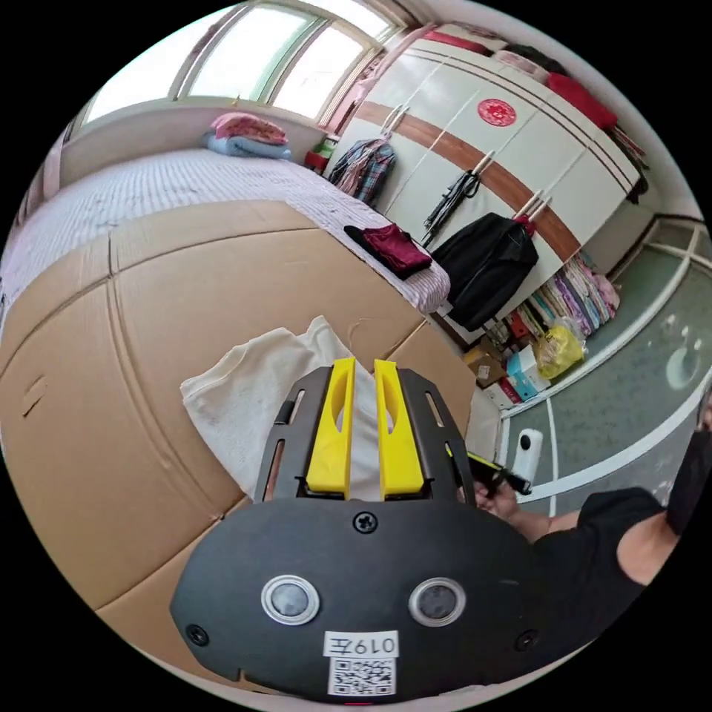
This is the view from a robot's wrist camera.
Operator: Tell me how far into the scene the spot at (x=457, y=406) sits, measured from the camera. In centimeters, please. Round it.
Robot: 54 cm
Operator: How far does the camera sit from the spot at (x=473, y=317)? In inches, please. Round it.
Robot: 72 in
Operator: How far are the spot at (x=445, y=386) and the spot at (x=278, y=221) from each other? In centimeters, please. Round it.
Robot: 82 cm
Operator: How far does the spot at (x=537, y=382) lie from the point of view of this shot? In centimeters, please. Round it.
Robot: 161 cm
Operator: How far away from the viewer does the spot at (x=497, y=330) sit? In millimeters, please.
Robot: 2086 mm
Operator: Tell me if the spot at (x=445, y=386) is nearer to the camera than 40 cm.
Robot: No
